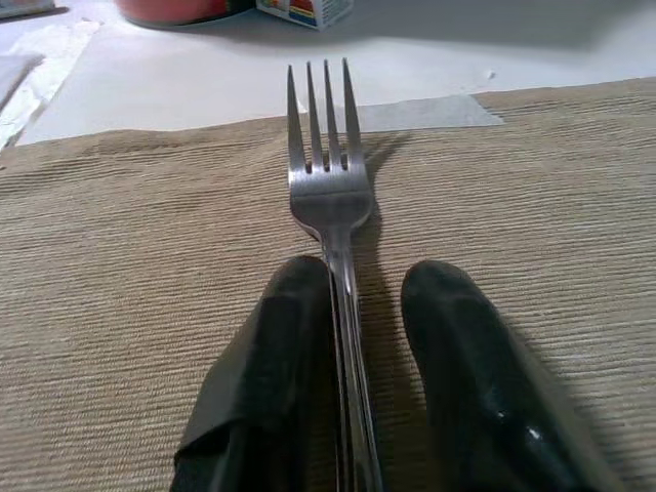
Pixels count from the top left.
Are the camera and point (604, 189) separated by more than 200 millimeters?
Answer: No.
Does the silver fork at (329, 173) lie beyond 200 millimeters of the camera?
Answer: No.
For this image, determine the depth of point (110, 195).
Answer: 140 millimeters.
How far does the camera sit from point (631, 356)?
Answer: 92 millimeters.
I'm wondering how far point (604, 189) is from the silver fork at (329, 173).
Answer: 84 millimeters.
Tell me the distance from the camera to point (429, 166).
Answer: 136 millimeters.
Which is at less depth: point (493, 99) or point (239, 64)?
Answer: Point (493, 99).
